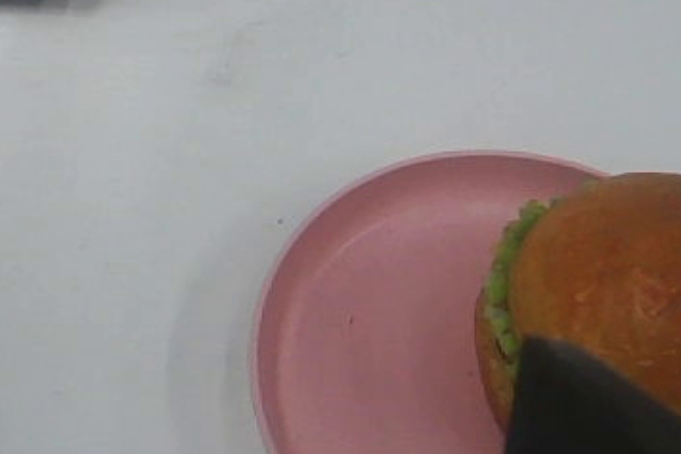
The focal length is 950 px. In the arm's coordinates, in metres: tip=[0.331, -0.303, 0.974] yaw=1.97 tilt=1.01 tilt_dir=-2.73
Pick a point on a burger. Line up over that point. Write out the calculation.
Burger: at (672, 299)
Going straight down, the gripper lands: below the picture
Offset right in the picture ≈ 0.135 m
Offset up in the picture ≈ 0.092 m
Picture right, in the arm's axes = (cos(yaw), sin(yaw)) = (cos(1.97), sin(1.97)) = (-0.389, 0.921)
Picture up, in the arm's axes = (-sin(yaw), cos(yaw)) = (-0.921, -0.389)
Move = offset right * picture right + offset up * picture up = 0.135 * (-0.389, 0.921) + 0.092 * (-0.921, -0.389) = (-0.137, 0.089) m
Target = tip + move = (0.331, -0.303) + (-0.137, 0.089) = (0.194, -0.214) m
Length of the move = sqrt((-0.137)^2 + 0.089^2) = 0.163 m
Already lined up (within 0.02 m)? 0.163 >= 0.02, so no
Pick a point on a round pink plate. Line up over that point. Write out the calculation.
Round pink plate: at (368, 374)
Going straight down, the gripper lands: below the picture
Offset right in the picture ≈ 0.059 m
Offset up in the picture ≈ 0.115 m
Picture right, in the arm's axes = (cos(yaw), sin(yaw)) = (cos(1.97), sin(1.97)) = (-0.389, 0.921)
Picture up, in the arm's axes = (-sin(yaw), cos(yaw)) = (-0.921, -0.389)
Move = offset right * picture right + offset up * picture up = 0.059 * (-0.389, 0.921) + 0.115 * (-0.921, -0.389) = (-0.129, 0.010) m
Target = tip + move = (0.331, -0.303) + (-0.129, 0.010) = (0.202, -0.293) m
Length of the move = sqrt((-0.129)^2 + 0.010^2) = 0.129 m
Already lined up (within 0.02 m)? 0.129 >= 0.02, so no
